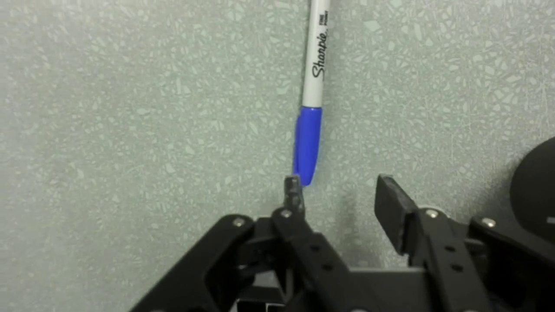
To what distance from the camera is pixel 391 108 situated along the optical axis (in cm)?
19.7

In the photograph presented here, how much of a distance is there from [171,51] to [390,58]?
0.455ft

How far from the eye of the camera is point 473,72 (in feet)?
0.602

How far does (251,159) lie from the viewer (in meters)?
0.221

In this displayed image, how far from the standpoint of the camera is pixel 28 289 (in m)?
0.295

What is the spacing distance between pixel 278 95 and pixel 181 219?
4.77 inches

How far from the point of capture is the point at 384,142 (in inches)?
7.99

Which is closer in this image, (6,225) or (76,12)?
(76,12)

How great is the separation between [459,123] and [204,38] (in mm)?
167

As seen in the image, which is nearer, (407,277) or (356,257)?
(407,277)

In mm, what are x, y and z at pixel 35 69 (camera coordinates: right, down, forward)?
(-175, -63, 229)

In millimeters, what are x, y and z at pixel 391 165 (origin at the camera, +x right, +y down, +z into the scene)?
(73, 6, 207)

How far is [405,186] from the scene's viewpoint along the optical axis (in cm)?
20.9

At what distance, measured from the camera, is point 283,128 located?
0.694 feet

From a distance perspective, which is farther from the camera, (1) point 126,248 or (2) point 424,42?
(1) point 126,248

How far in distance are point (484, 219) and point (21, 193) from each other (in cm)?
32.4

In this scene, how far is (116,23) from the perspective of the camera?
210 millimetres

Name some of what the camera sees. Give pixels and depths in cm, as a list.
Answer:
- marker [312, 86]: 19.7 cm
